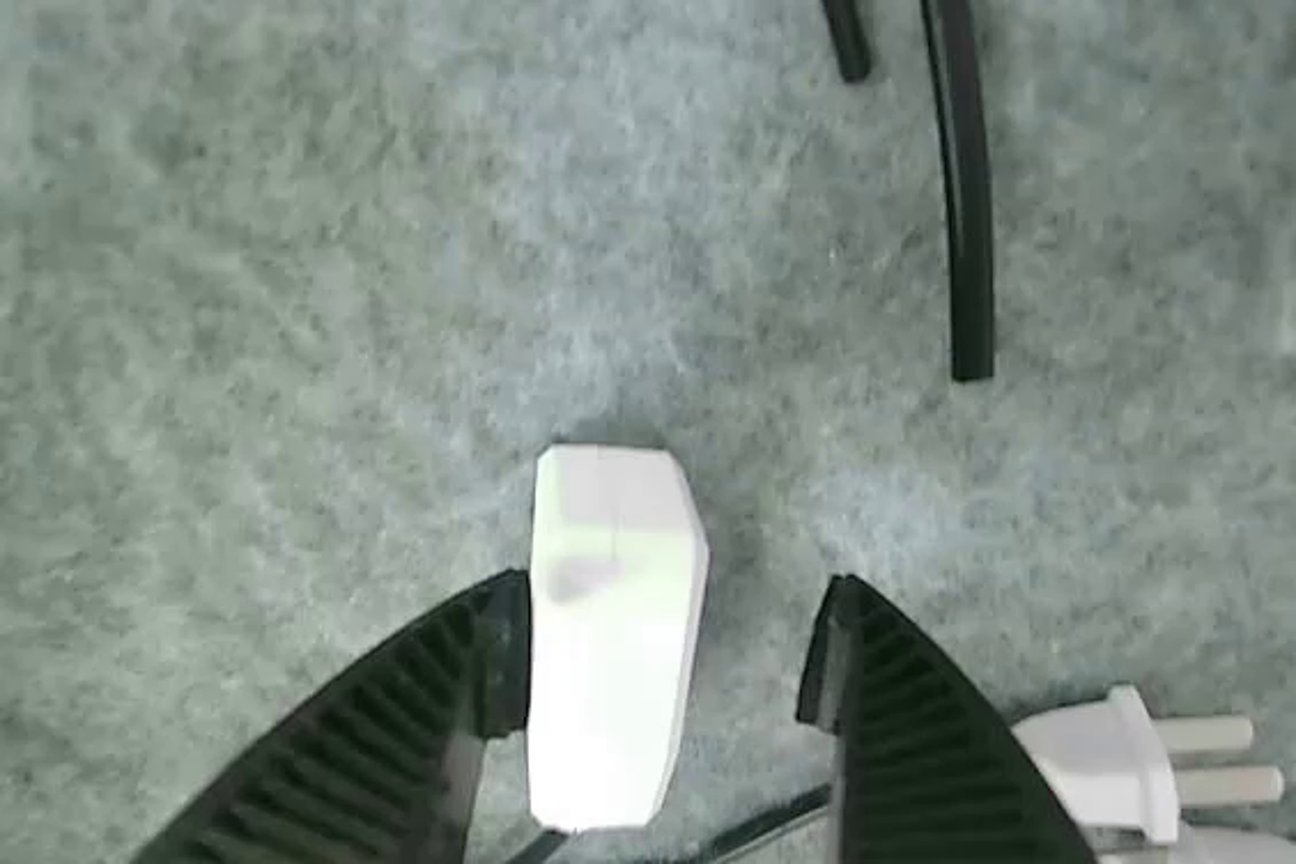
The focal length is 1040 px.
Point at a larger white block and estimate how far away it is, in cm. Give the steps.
Location: (619, 550)
Opposite edges: (534, 637), (695, 641)
Apparent span = √((695 - 534)² + (641 - 637)²) = 161 px
Actual span ≈ 1.9 cm
Depth = focal length × actual span / apparent span = 1040 × 1.9 / 161 = 12.3 cm
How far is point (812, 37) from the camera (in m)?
0.13
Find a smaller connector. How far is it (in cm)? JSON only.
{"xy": [1104, 752], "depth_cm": 16.0}
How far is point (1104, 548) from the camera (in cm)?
15.8
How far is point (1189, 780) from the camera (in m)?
0.17
